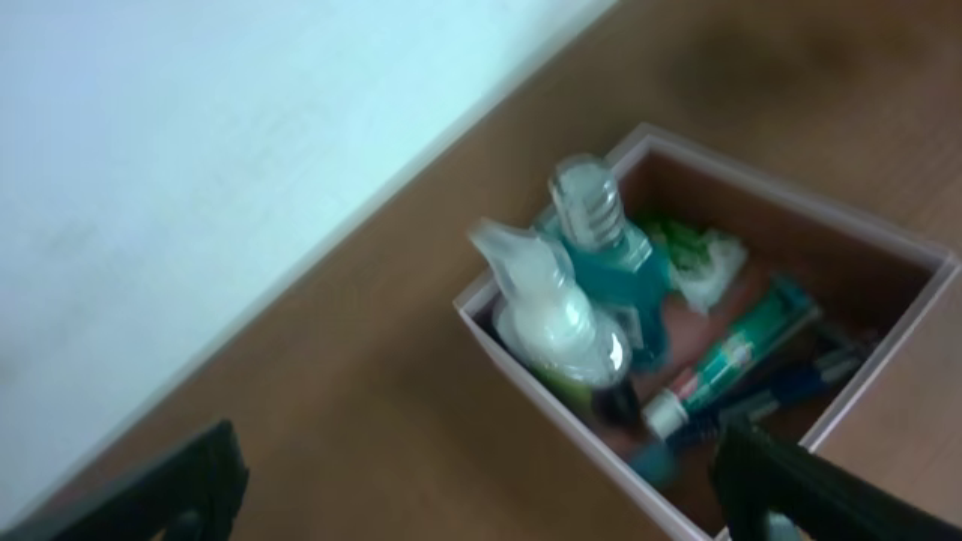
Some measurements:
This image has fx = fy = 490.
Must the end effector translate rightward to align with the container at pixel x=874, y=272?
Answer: Yes
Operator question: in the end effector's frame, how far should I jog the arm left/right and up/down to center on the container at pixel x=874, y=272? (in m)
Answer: To line the gripper up with the container at pixel x=874, y=272 in its own frame, it should move 0.232 metres to the right and 0.054 metres down.
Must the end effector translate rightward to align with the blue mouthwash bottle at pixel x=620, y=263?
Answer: Yes
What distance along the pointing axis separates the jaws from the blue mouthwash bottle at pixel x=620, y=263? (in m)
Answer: Roughly 0.162 metres ahead of the tips.
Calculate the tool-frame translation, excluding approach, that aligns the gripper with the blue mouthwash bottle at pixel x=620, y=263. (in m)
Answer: You'd move 0.072 metres to the right and 0.037 metres down.
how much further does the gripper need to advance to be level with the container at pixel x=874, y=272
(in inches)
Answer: 7.3 inches or so.
